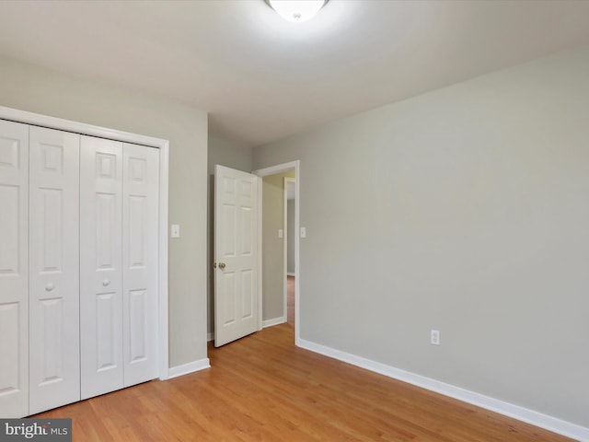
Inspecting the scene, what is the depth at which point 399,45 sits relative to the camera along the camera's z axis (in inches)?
79.7

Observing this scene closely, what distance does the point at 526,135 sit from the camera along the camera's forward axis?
222cm

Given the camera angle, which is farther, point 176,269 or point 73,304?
point 176,269

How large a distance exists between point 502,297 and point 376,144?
1648mm

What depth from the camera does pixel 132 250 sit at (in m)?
2.66

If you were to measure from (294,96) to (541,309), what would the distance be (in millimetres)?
2434

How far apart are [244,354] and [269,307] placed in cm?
114

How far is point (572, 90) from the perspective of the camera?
6.76 feet

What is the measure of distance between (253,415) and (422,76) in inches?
109

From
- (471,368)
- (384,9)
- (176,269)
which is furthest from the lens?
(176,269)

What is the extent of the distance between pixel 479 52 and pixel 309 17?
3.97 ft

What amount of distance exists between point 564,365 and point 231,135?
12.0ft

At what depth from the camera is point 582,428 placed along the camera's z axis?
6.43 ft

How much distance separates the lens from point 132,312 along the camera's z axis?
2652 mm

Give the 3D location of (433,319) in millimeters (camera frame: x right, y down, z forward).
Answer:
(1141, 815, 2631)

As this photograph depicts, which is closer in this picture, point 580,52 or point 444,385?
point 580,52

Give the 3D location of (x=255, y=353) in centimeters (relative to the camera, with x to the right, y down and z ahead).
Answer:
(-42, 141, 342)

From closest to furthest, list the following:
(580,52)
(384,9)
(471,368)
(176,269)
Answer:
(384,9)
(580,52)
(471,368)
(176,269)

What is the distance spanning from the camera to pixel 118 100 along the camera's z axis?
2602mm

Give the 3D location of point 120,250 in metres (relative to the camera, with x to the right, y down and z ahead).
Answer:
(-1.42, 0.24, 2.60)

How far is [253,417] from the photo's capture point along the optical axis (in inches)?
86.3

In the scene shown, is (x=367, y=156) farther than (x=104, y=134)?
Yes

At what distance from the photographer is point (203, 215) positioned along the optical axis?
311 cm
